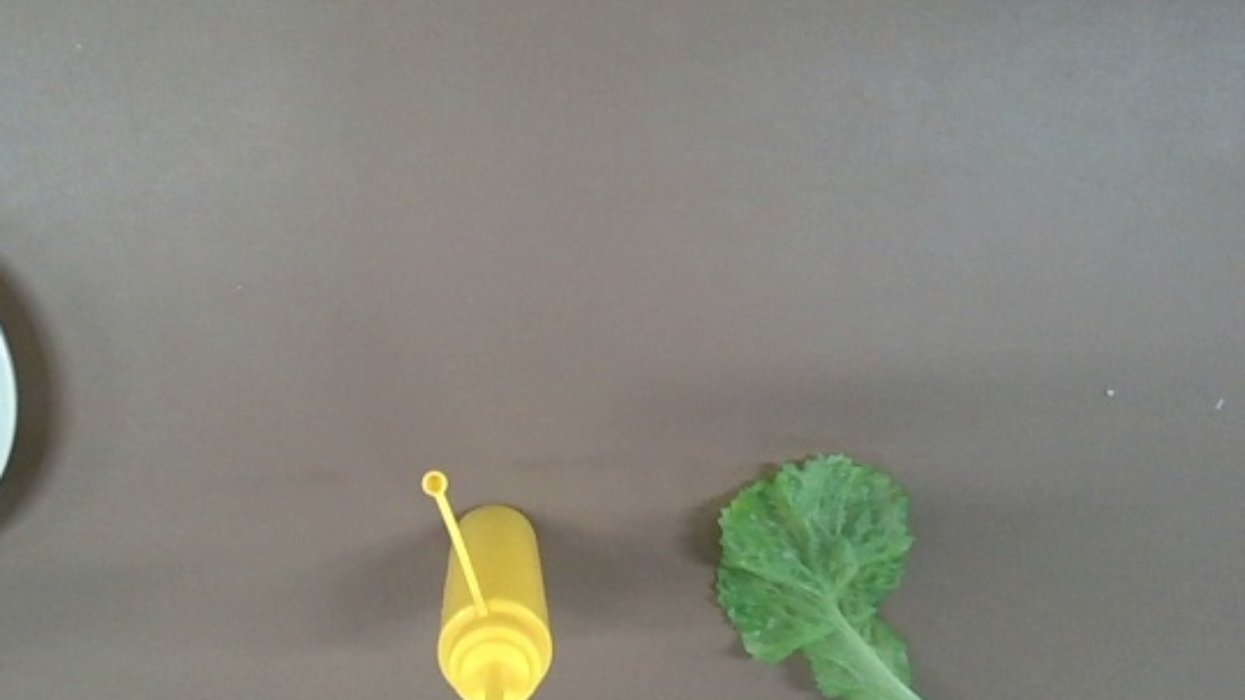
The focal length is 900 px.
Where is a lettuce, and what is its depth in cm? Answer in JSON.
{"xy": [816, 541], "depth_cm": 49.1}
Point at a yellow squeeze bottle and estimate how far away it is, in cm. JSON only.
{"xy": [493, 622], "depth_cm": 36.3}
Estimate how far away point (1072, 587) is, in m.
0.522
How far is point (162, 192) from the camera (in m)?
0.462
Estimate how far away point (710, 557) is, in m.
0.512
